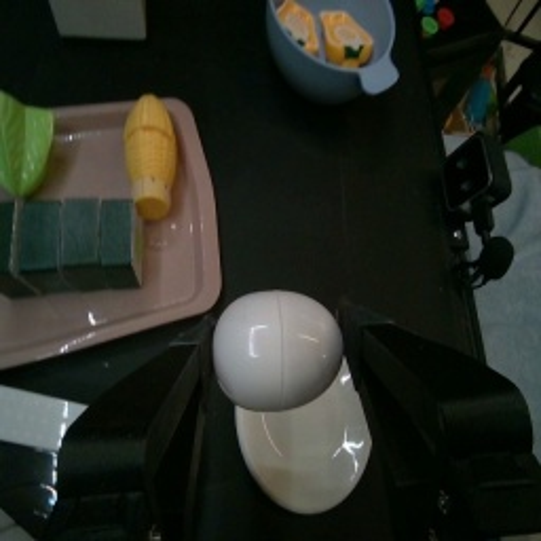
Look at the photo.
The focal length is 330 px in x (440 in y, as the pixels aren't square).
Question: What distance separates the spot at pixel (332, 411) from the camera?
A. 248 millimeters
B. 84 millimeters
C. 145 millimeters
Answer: A

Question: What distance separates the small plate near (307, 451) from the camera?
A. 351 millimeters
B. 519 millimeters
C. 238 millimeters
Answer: C

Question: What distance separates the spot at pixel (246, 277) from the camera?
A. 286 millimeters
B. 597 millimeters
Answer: A

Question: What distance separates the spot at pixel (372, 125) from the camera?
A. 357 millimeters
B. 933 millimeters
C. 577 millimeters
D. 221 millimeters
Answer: A

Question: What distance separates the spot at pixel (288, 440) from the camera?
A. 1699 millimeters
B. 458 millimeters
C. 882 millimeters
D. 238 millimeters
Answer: D

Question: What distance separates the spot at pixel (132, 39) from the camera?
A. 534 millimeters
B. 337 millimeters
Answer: B

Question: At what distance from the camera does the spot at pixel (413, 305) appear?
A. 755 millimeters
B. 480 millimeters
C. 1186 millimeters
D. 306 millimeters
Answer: D

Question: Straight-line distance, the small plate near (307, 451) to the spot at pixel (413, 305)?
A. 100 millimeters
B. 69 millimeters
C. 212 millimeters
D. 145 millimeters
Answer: D

